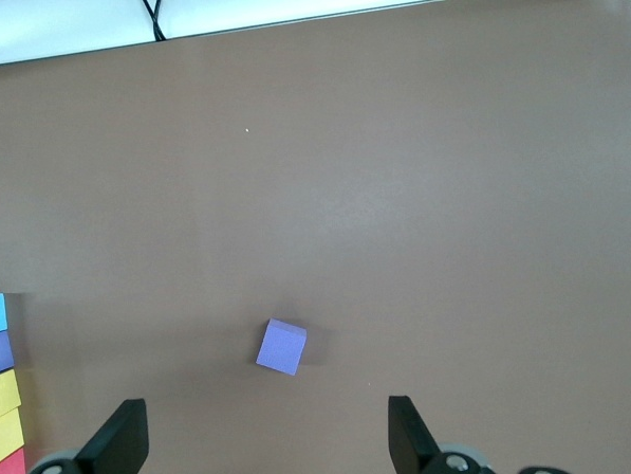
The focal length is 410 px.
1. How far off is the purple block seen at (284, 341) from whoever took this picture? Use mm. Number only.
599
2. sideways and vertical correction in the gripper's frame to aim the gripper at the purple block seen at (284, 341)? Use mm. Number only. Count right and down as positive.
-1, 115
